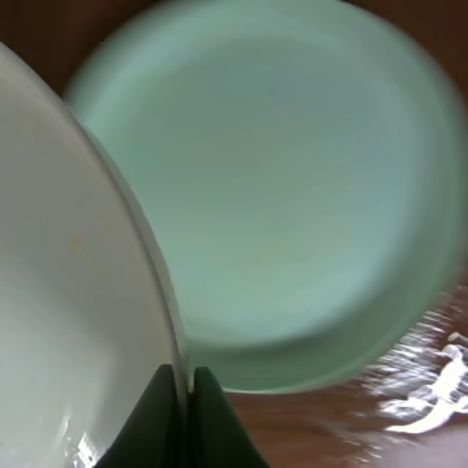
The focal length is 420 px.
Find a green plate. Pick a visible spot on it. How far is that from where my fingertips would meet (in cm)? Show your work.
Where the fingertips would meet: at (182, 387), depth: about 9.5 cm
Green plate: at (269, 111), depth: about 20.3 cm
Ahead = object depth - fingertip depth = 20.3 - 9.5 = 10.8 cm
Right of the fingertips: about 4.2 cm
Down from the fingertips: about -9.3 cm
Straight-line distance = sqrt(ahead^2 + right^2 + down^2) = sqrt(10.8^2 + 4.2^2 + (-9.3)^2) = 14.9 cm
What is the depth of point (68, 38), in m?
0.208
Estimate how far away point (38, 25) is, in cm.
20.9
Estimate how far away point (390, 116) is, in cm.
19.8
